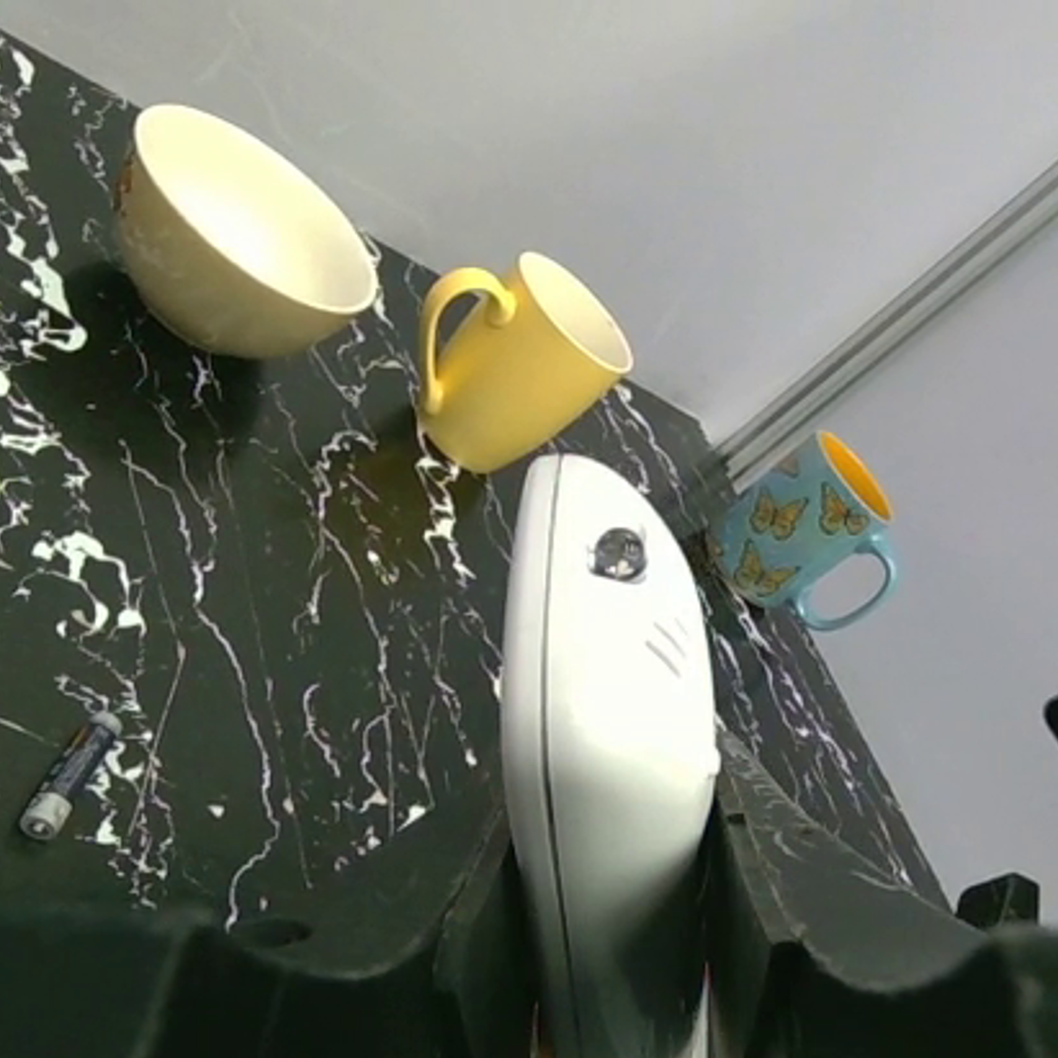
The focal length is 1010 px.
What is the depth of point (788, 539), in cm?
71.5
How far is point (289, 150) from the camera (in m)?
0.581
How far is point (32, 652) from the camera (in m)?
0.304
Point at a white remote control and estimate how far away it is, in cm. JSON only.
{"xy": [601, 724], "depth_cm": 9.0}
